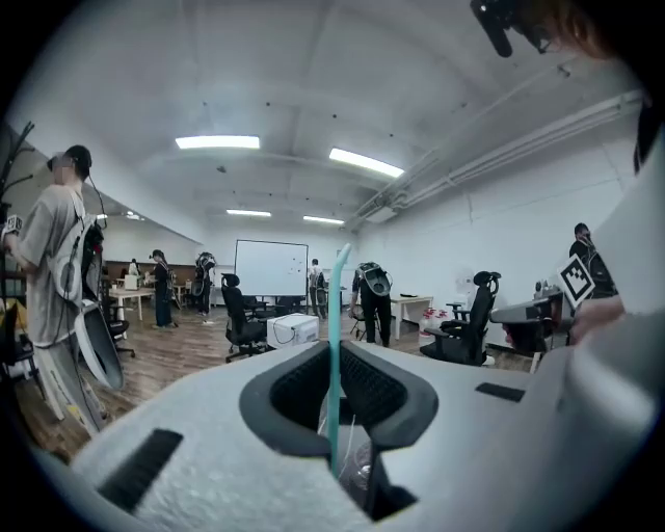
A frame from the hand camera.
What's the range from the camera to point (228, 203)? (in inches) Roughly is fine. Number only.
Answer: 153
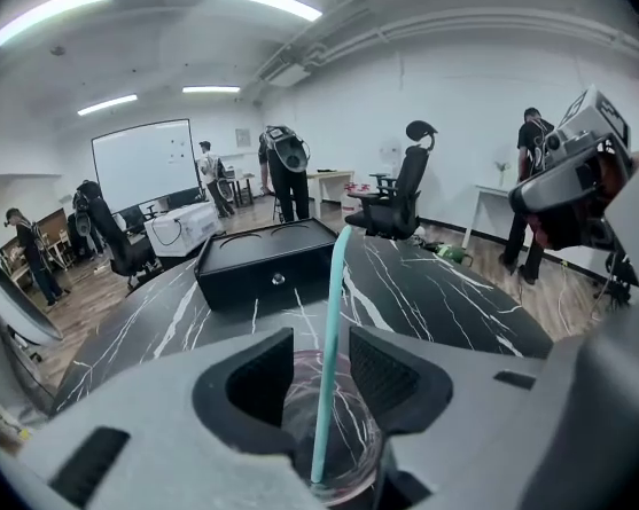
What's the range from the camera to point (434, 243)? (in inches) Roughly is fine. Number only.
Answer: 57
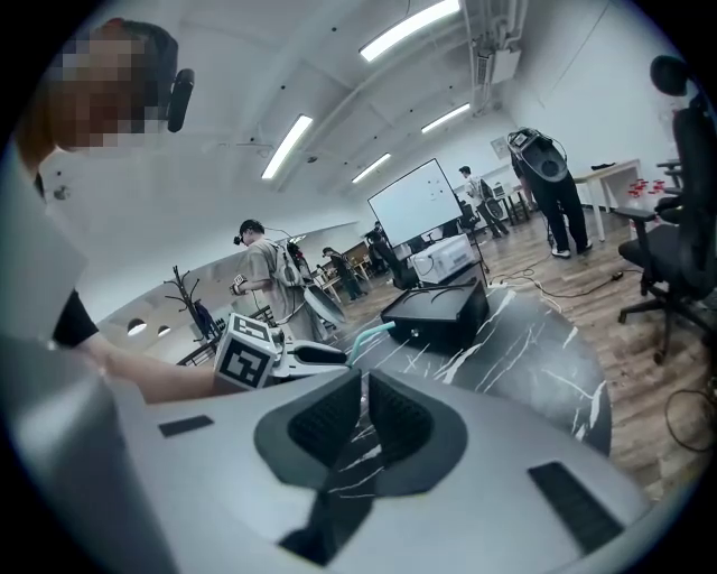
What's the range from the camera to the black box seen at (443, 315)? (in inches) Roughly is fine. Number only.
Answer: 13
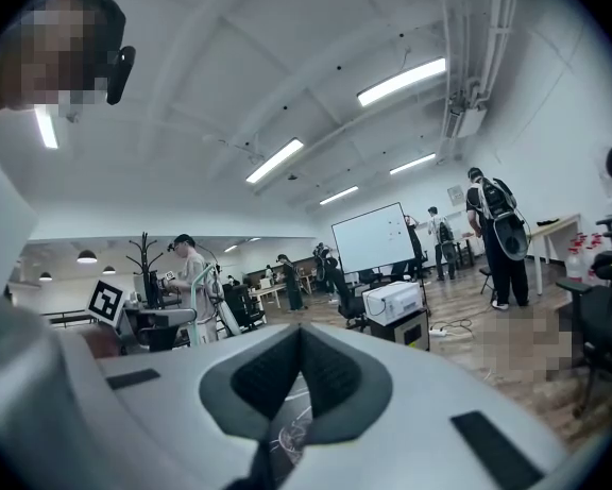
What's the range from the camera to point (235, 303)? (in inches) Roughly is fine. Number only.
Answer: 117
